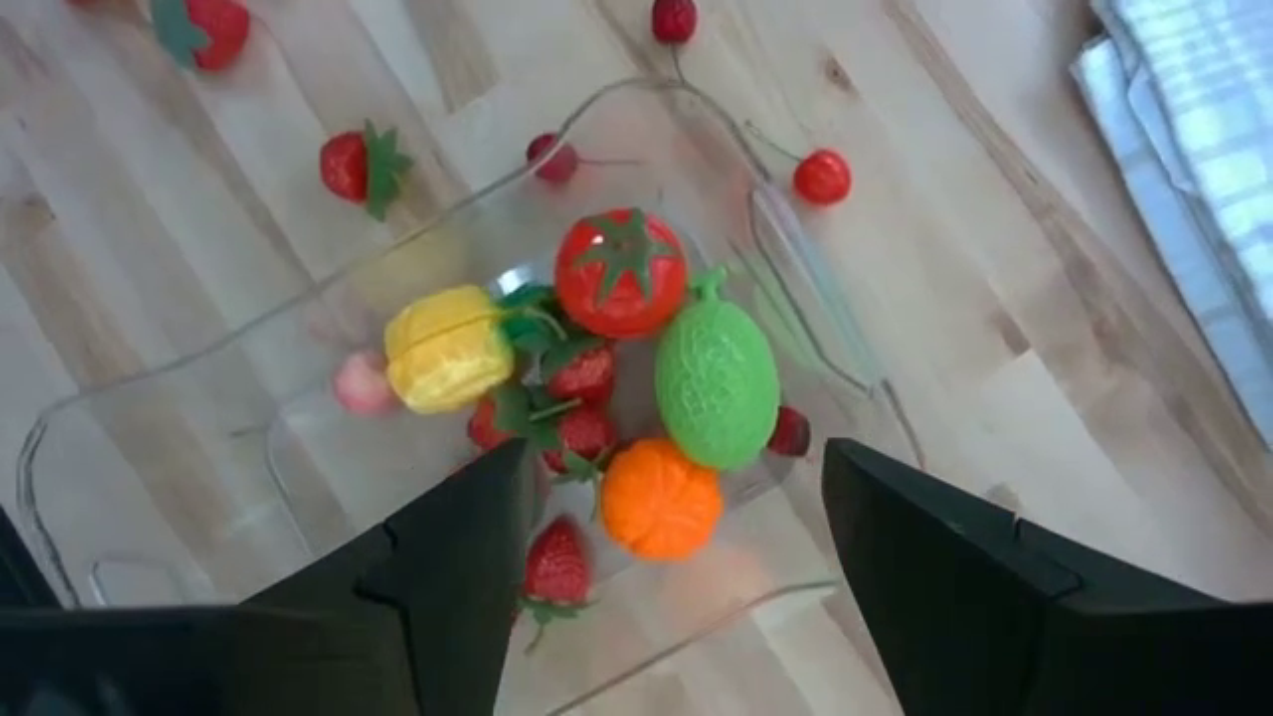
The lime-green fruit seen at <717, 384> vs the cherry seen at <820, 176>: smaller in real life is the cherry.
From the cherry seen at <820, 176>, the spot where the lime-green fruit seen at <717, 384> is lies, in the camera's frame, 49 millimetres left, 89 millimetres down and 28 millimetres back.
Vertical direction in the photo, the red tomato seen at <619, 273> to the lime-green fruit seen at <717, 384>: down.
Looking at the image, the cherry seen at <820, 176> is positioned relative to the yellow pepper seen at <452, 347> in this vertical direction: up.
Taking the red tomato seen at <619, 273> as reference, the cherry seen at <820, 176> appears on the right side in the photo.
